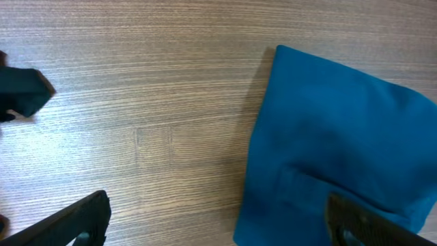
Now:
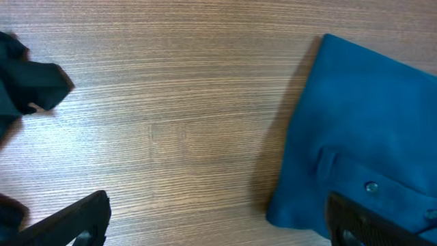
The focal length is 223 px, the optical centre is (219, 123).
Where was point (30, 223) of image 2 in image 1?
[11, 233]
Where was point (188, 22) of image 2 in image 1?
[172, 26]
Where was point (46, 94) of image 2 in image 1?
[25, 100]
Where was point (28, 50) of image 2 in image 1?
[5, 55]
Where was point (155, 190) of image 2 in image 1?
[142, 195]
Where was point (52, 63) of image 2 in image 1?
[32, 68]
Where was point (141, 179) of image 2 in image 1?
[127, 184]
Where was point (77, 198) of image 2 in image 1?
[61, 206]
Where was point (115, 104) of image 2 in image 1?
[98, 109]
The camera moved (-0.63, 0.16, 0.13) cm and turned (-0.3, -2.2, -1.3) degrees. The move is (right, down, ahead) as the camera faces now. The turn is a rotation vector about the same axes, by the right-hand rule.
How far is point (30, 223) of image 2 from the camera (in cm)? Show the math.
Same point in image 1: (11, 233)
Lens distortion: small
Without the rotation = (11, 233) rotated by (0.3, 2.2, 1.3) degrees = (25, 223)
Parallax in x = 25 − 30 = -5 px, too small to triangulate
Estimated depth ≈ 22.1 cm
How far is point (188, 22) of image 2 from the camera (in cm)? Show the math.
Same point in image 1: (172, 26)
Lens distortion: small
Without the rotation = (172, 26) rotated by (0.3, 2.2, 1.3) degrees = (183, 24)
Parallax in x = 183 − 188 = -5 px, too small to triangulate
Estimated depth ≈ 25.2 cm
